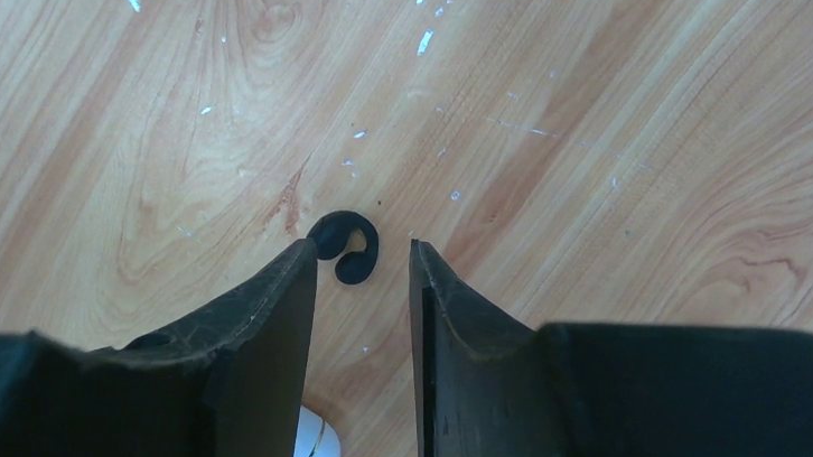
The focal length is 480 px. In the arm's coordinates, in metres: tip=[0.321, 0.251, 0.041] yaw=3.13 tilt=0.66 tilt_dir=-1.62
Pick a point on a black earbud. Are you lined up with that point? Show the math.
Black earbud: pixel (339, 223)
Where the gripper would land if lowered straight down: (358, 232)
Gap right in the picture ≈ -0.006 m
Gap up in the picture ≈ 0.004 m
Picture right, in the arm's axes = (cos(yaw), sin(yaw)) = (cos(3.13), sin(3.13)) = (-1.000, 0.012)
Picture up, in the arm's axes = (-sin(yaw), cos(yaw)) = (-0.012, -1.000)
Move = gap right * picture right + gap up * picture up = -0.006 * (-1.000, 0.012) + 0.004 * (-0.012, -1.000) = (0.006, -0.004) m
New position = tip + move = (0.321, 0.251) + (0.006, -0.004) = (0.327, 0.247) m
Length of the move = sqrt(0.006^2 + (-0.004)^2) = 0.007 m
Lined up (within 0.02 m)? 0.007 < 0.02, so yes
